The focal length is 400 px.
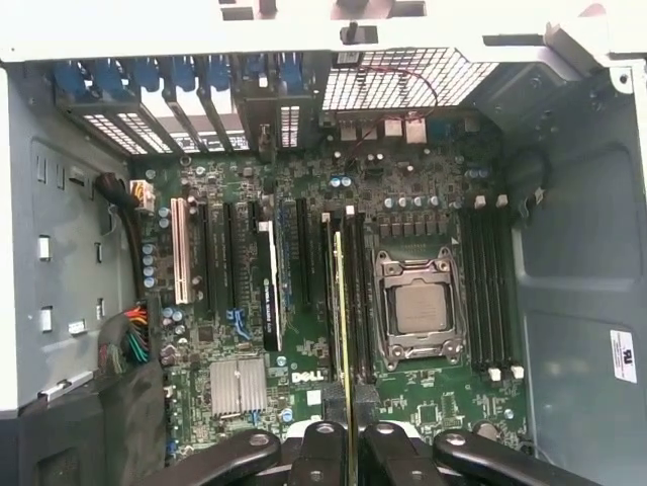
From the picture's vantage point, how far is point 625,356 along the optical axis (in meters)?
0.246

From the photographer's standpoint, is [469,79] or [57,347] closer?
[57,347]

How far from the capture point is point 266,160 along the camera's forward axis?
0.326 metres

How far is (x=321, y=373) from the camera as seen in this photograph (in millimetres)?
342

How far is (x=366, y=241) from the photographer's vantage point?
0.351 m

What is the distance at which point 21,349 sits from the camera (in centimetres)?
19.2

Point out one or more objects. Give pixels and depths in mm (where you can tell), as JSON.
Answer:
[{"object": "CPU socket", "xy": [418, 309], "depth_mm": 343}, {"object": "ram", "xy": [340, 313]}]

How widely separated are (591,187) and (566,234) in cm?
4.3

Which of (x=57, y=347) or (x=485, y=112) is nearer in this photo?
(x=57, y=347)

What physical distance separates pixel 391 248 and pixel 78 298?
23.9cm

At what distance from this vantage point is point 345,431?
110 millimetres

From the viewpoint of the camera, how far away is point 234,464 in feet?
0.287

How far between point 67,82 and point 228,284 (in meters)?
0.180

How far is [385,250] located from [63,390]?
0.250 meters

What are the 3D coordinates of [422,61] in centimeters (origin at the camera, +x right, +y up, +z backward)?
(6.2, 11.6, -24.7)

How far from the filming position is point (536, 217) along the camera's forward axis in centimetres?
33.1

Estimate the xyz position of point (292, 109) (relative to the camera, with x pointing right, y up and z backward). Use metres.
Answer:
(-0.019, 0.090, -0.259)

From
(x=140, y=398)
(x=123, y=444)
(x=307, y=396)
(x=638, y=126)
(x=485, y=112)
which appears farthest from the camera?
(x=307, y=396)
